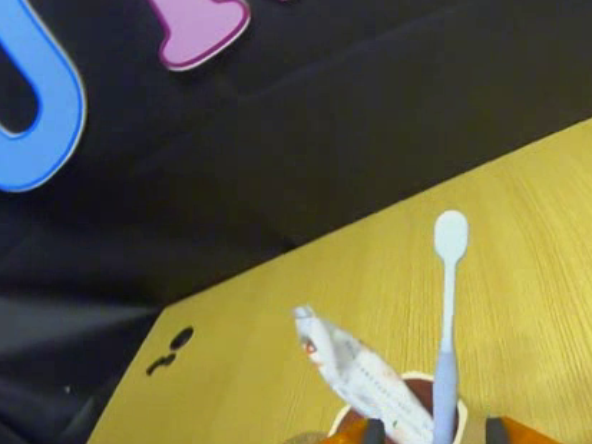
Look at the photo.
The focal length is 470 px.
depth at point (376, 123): 54.0 cm
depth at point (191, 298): 81.0 cm
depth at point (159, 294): 80.7 cm
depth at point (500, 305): 32.8 cm
